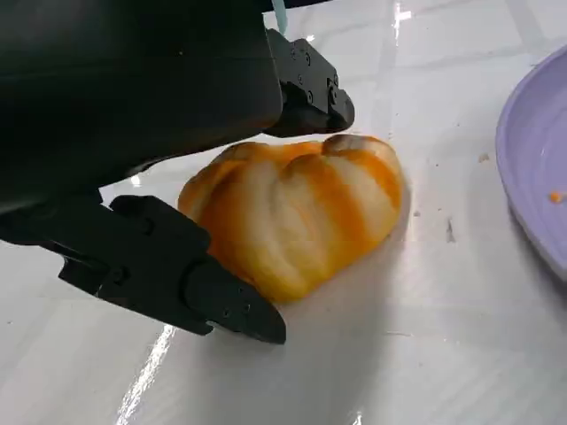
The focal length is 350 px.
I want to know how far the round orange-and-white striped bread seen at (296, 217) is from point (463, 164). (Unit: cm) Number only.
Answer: 9.6
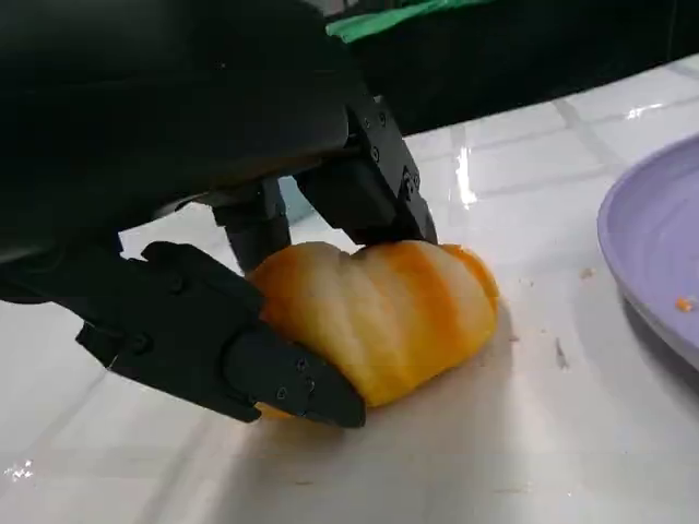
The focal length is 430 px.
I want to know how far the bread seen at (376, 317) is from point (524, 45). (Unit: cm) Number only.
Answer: 53.4
